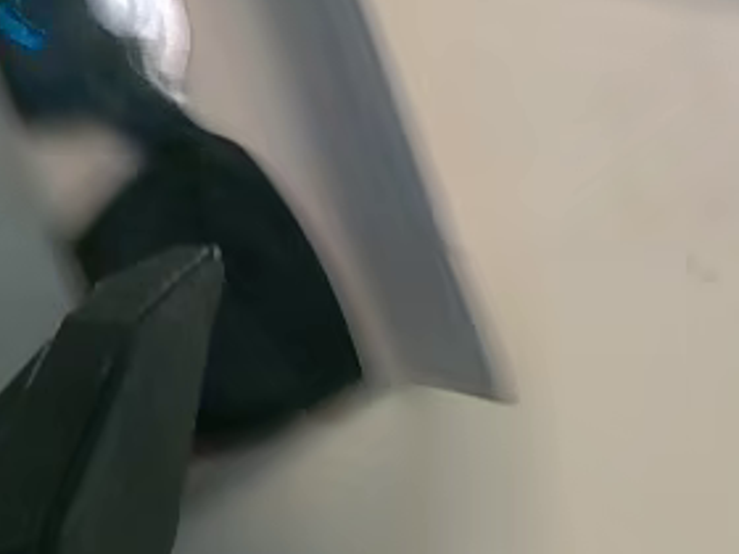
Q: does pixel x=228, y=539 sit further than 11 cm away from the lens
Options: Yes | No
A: Yes
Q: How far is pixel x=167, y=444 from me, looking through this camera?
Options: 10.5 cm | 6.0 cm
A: 10.5 cm
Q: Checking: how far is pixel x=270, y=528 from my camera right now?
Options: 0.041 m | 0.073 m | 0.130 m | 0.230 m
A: 0.230 m
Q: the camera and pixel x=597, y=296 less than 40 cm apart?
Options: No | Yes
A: Yes
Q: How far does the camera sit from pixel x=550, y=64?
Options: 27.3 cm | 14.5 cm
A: 27.3 cm
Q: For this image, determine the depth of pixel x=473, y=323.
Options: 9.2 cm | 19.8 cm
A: 19.8 cm
